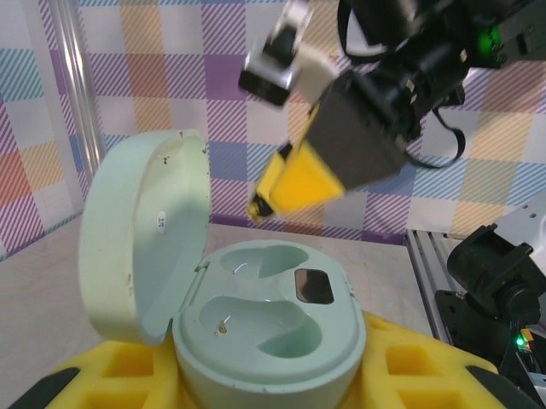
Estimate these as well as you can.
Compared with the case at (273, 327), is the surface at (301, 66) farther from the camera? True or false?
True.

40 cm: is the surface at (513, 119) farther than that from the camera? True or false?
True.

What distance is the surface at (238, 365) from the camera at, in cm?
5.4 cm.

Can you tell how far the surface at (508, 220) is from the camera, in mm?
368 mm.

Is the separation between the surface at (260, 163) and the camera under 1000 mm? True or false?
True.

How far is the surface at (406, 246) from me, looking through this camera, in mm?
651 mm.

